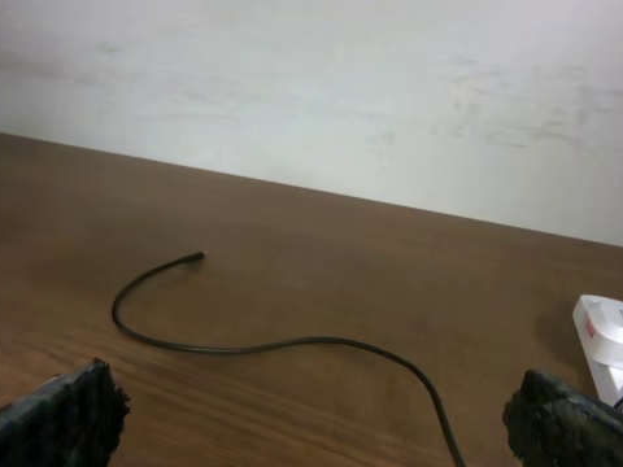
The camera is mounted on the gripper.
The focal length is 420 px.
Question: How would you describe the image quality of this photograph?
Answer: The image is somewhat soft and lacks fine detail.

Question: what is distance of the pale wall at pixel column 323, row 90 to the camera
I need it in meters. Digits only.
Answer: 0.590

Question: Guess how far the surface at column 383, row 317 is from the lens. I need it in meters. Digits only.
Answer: 0.396

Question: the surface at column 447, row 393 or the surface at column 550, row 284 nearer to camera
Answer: surface at column 447, row 393

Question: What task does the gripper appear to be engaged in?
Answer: Possibly handling a cable

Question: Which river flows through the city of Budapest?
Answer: The Danube

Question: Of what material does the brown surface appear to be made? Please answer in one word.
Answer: Wood

